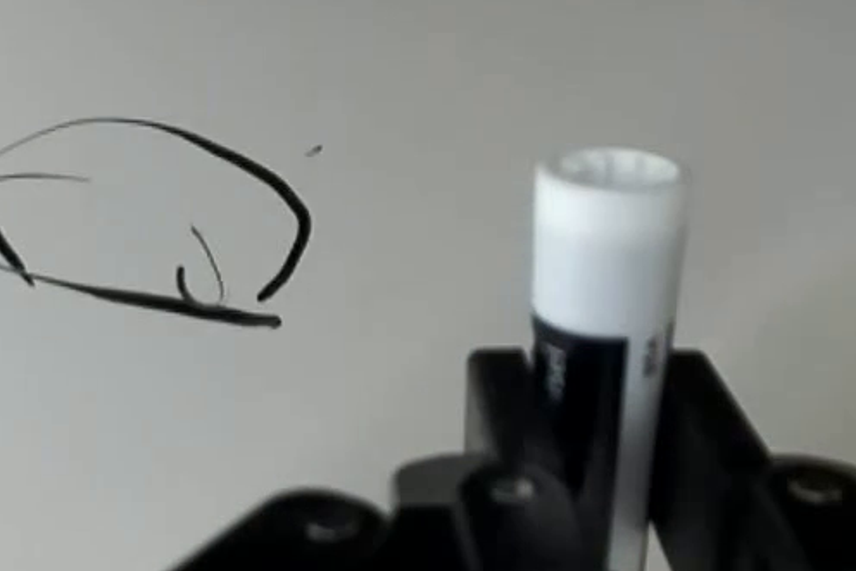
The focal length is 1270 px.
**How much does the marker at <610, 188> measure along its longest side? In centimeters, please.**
Approximately 4.3 cm

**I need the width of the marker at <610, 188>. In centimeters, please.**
Approximately 1.6 cm

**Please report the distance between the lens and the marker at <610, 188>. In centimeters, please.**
Approximately 14.4 cm

